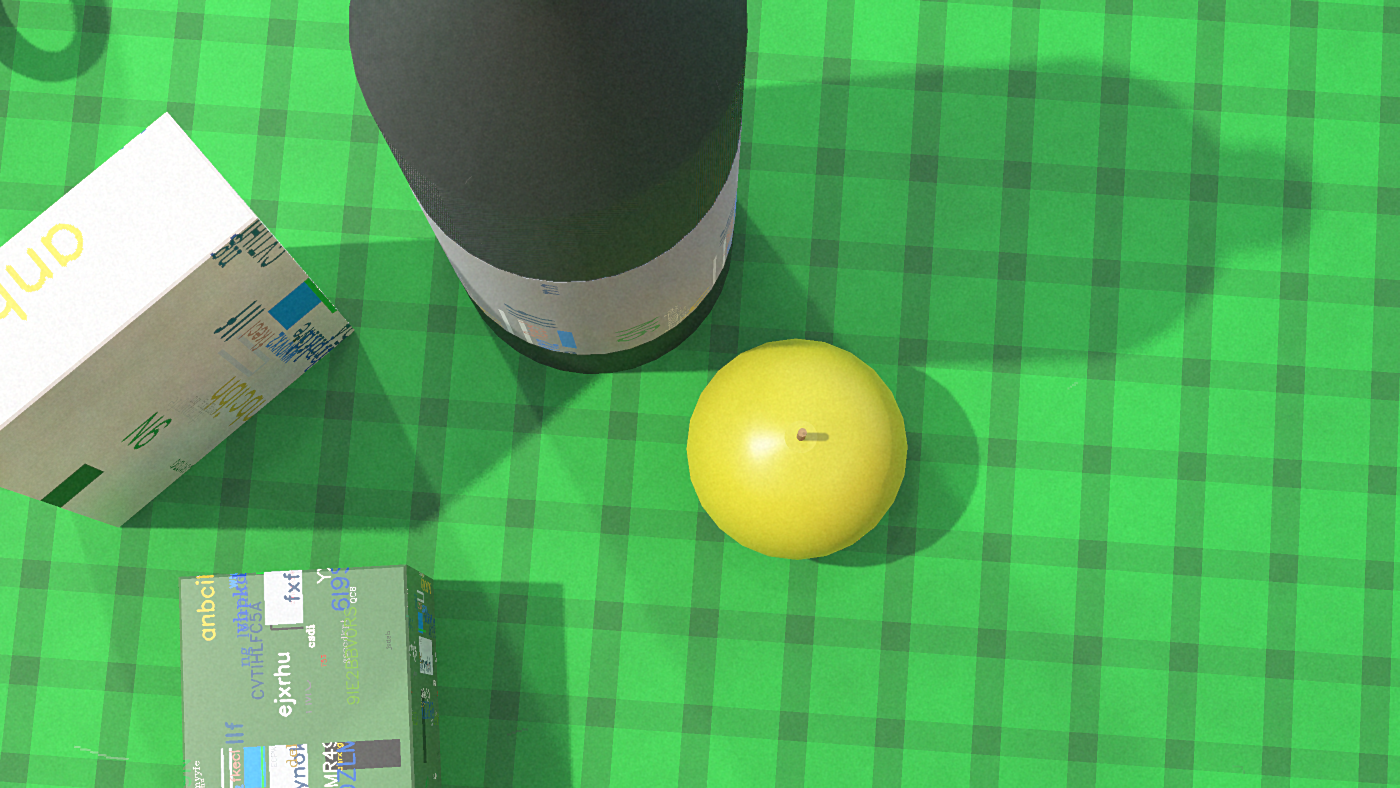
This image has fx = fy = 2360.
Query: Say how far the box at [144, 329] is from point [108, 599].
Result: About 17.1 centimeters, straight-line.
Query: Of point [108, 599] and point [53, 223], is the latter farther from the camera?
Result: No.
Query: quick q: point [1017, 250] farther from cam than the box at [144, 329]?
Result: Yes.
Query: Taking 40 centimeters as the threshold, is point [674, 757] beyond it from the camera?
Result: Yes.
